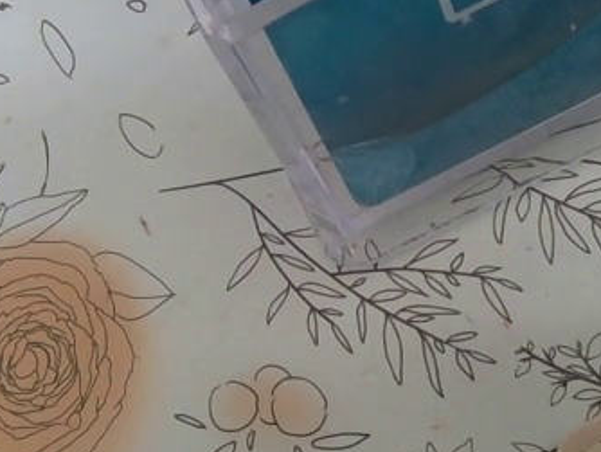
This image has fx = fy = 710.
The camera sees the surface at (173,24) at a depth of 13.1 cm.
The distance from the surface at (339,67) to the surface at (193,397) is 5.8 cm.
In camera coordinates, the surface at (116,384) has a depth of 11.8 cm.
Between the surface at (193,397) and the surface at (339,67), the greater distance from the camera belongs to the surface at (193,397).
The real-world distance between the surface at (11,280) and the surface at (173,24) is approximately 5.3 cm.
